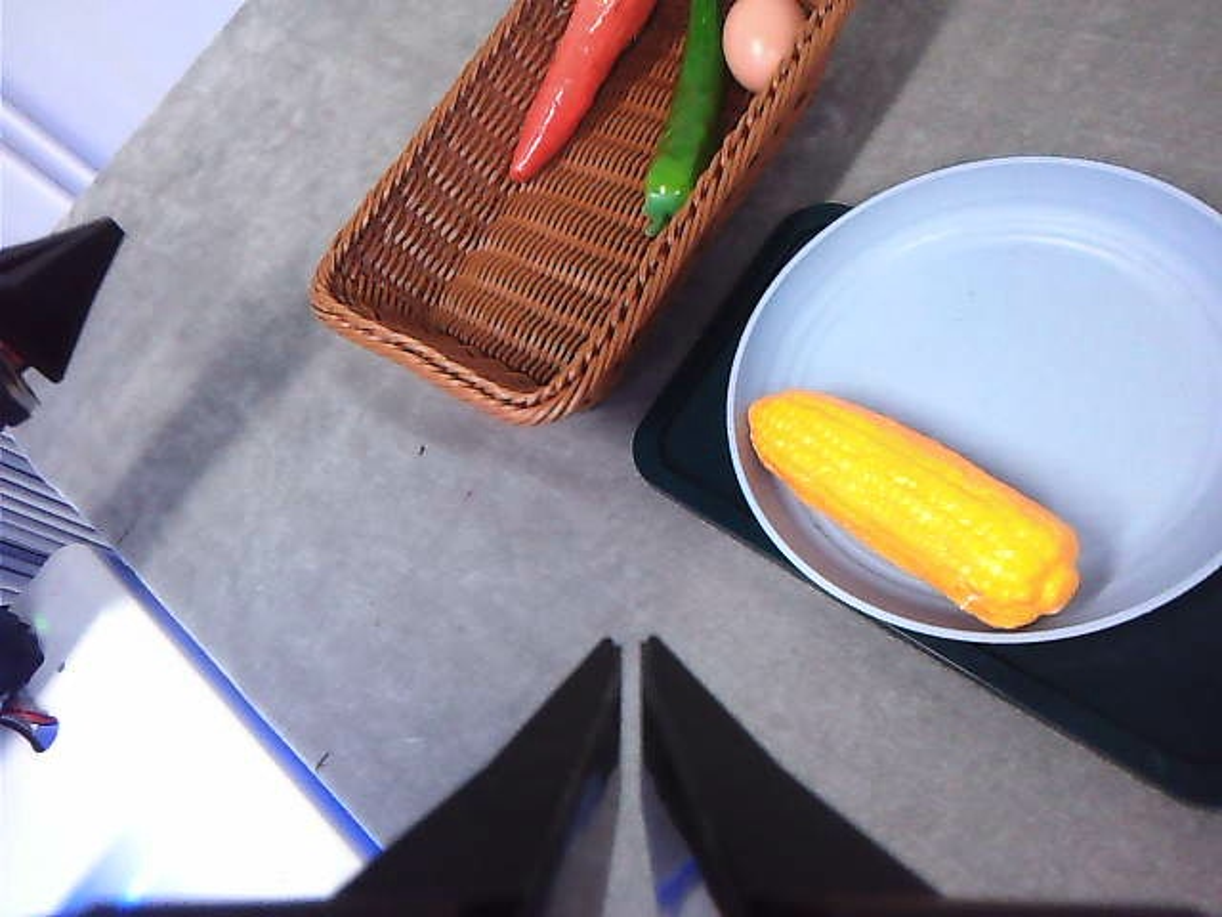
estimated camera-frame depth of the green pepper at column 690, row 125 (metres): 0.43
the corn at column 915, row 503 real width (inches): 2
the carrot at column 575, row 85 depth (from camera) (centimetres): 47
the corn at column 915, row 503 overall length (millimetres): 131
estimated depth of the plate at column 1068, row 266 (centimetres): 35
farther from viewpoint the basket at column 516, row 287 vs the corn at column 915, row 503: basket
